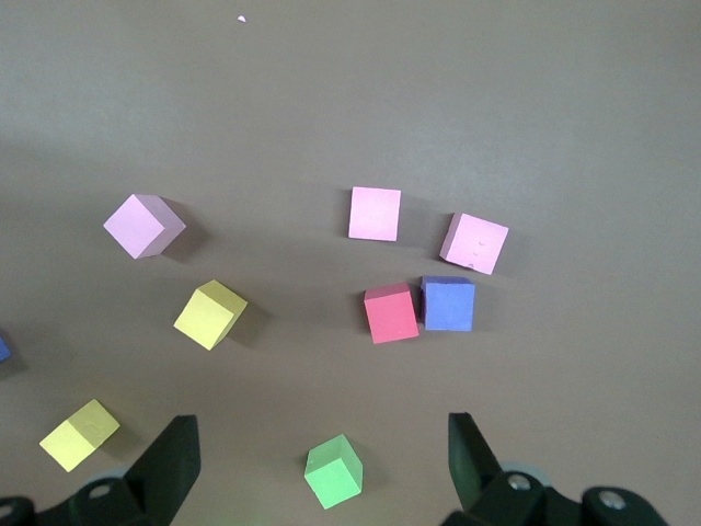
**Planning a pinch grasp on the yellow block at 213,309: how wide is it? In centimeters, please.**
6.3

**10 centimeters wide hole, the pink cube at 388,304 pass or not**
yep

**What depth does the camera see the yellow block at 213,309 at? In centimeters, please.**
55.2

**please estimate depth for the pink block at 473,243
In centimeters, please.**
51.9

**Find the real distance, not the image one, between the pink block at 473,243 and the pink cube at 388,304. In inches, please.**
5.1

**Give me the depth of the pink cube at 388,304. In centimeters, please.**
53.8

